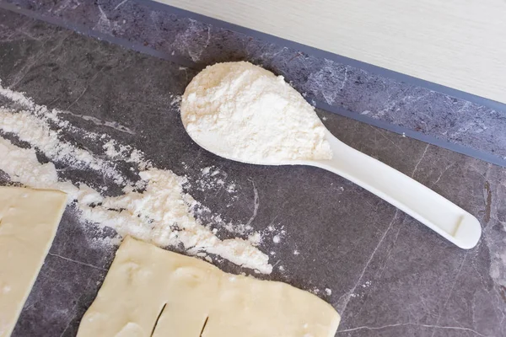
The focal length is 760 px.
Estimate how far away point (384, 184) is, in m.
0.45
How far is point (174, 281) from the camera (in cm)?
44.4
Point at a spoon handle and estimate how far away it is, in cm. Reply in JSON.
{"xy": [403, 193], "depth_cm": 45.1}
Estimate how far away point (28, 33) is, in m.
0.52
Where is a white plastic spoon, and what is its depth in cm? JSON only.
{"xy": [290, 120], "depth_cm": 45.8}
